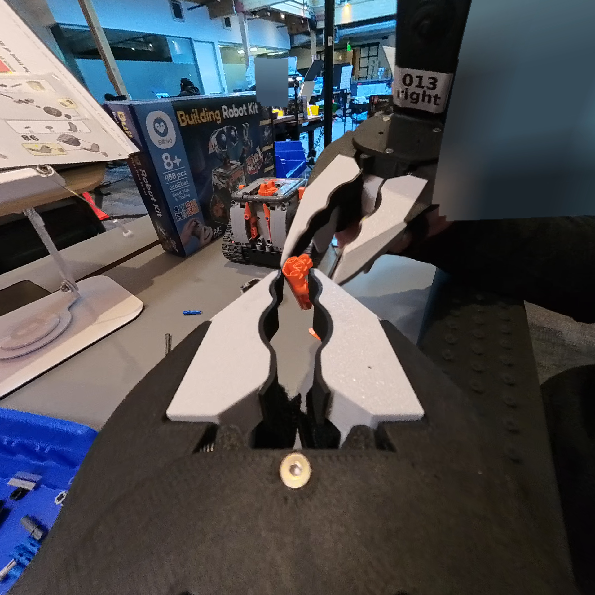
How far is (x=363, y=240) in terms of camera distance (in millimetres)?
151

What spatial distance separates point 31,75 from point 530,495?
0.605 m

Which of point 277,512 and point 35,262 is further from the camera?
point 35,262

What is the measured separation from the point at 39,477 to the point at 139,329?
16.6 centimetres

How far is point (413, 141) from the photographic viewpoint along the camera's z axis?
0.181m

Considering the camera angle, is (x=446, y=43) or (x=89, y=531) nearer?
(x=89, y=531)

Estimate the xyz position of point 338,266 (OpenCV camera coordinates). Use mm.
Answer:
(25, -18, 149)

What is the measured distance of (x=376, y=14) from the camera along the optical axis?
194.93 inches

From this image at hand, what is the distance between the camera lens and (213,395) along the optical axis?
68 millimetres

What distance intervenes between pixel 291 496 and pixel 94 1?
8.349 m

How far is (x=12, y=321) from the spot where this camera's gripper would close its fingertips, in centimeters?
43.3

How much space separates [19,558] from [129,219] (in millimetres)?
3218

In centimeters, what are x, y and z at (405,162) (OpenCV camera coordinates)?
(7.6, -9.5, 17.6)

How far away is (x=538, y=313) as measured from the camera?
132.2 centimetres

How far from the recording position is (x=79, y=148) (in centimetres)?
28.4

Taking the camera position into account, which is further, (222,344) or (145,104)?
(145,104)

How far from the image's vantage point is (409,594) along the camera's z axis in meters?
0.036

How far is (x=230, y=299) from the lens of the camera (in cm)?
35.6

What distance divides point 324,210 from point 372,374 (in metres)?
0.126

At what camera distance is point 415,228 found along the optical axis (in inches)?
7.55

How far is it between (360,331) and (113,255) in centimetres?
55.2

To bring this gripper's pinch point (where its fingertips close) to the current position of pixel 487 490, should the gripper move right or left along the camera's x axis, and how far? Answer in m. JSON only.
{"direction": "right", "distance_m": 0.038}

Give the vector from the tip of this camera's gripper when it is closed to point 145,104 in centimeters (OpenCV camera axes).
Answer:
(-19.7, -23.5, 17.2)

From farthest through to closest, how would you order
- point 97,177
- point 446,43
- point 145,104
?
point 145,104 > point 97,177 > point 446,43

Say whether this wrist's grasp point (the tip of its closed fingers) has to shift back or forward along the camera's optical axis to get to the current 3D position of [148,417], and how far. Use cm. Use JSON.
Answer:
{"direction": "back", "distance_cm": 8.9}

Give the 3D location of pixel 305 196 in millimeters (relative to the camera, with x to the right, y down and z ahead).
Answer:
(5, -71, 176)

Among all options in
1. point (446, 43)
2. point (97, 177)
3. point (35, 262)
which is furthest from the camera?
point (35, 262)
